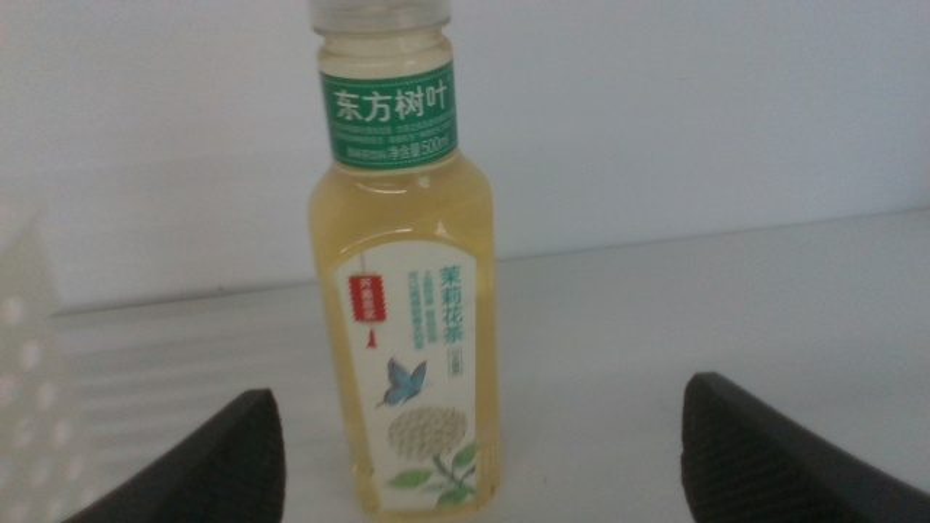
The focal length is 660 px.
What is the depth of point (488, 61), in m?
0.355
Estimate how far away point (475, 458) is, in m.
0.259
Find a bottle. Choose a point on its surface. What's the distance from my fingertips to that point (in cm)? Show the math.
Where the fingertips would meet: pixel (487, 432), depth ≈ 11.9 cm
Bottle: pixel (401, 223), depth ≈ 19.7 cm
Forward = object depth − fingertip depth = 19.7 − 11.9 = 7.8 cm
Right of the fingertips ≈ -2.3 cm
Down from the fingertips ≈ -4.3 cm
Straight-line distance = √(forward² + right² + down²) = √(7.8² + (-2.3)² + (-4.3)²) = 9.2 cm
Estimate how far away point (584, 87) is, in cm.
37.0
